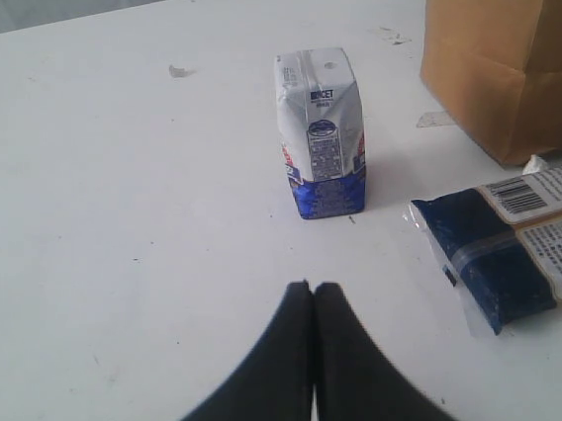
how far away is the white-blue carton @ (322, 135) from the camera in this shot
28.3cm
How wide do my fingers need to spread to hold the white-blue carton @ (322, 135)?
5.0cm
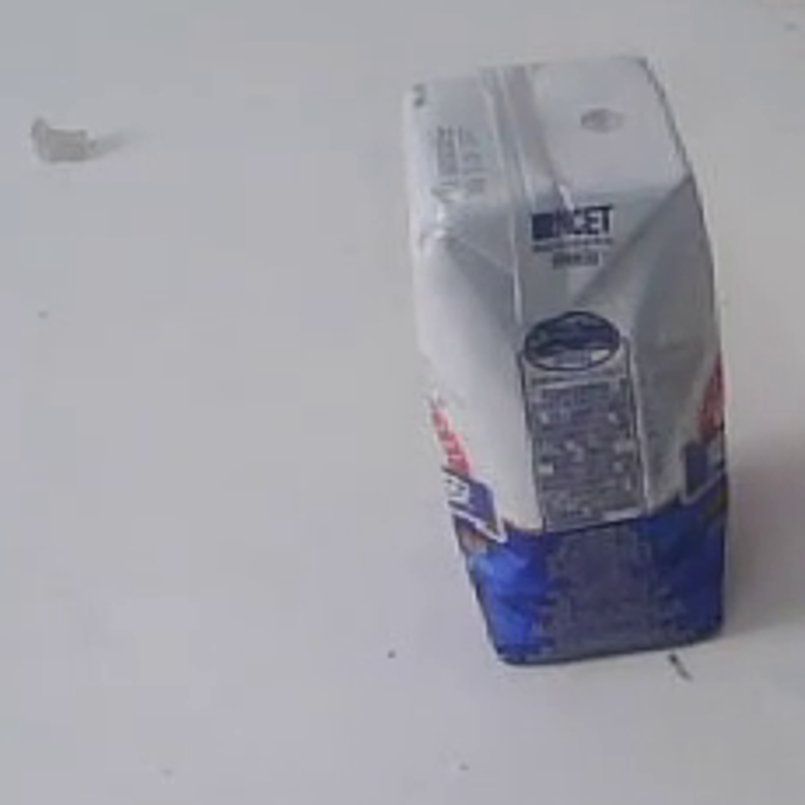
how far away is the small white-blue carton @ (575, 372) from the camera in this shot
28.3cm
How wide do my fingers need to spread to hold the small white-blue carton @ (575, 372)?
5.0cm
